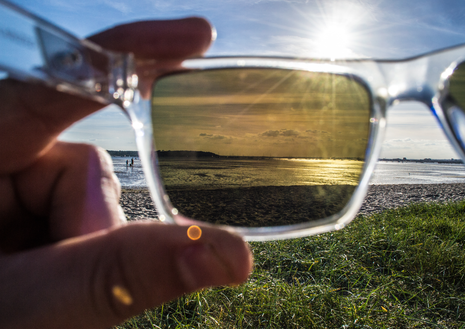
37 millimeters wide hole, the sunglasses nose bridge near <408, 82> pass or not Yep
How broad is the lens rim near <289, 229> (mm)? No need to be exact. 58 millimeters
